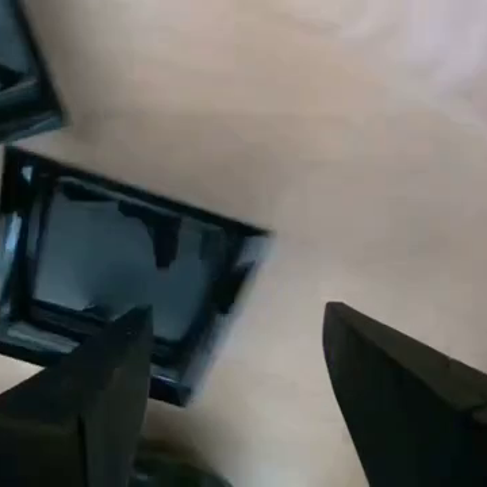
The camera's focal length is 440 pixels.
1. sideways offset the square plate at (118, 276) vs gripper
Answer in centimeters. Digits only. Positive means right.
-3.2
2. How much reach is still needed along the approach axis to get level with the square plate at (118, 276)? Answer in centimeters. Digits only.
1.6
